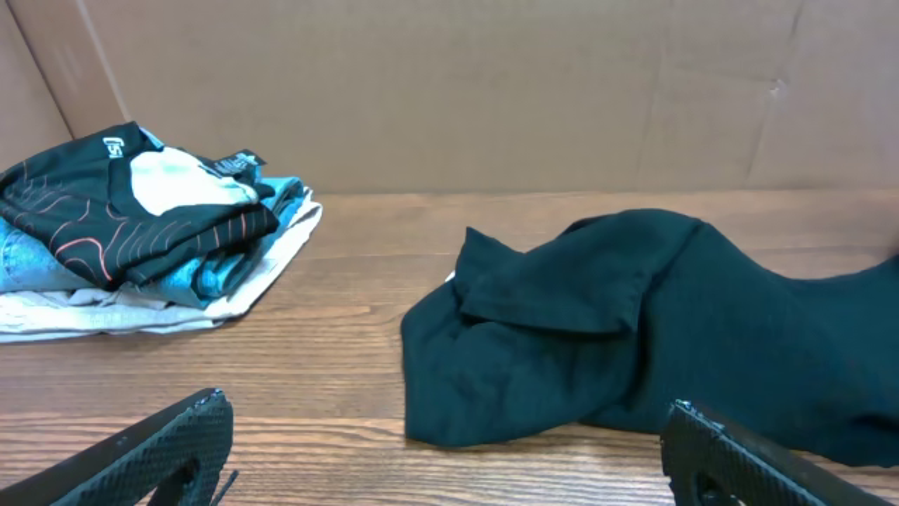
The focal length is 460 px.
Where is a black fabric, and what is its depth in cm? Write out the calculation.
Location: (600, 325)
Endpoints: (648, 432), (658, 211)
Apparent span = √((658 − 648)² + (432 − 211)²) = 221 px
Physical span ≈ 12.8 cm
Depth = focal length × physical span / apparent span = 460 × 12.8 / 221 = 26.6 cm
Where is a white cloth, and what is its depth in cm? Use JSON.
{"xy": [48, 315], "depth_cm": 36.6}
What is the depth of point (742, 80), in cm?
53.4
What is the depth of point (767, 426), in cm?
24.6
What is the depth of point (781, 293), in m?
0.241
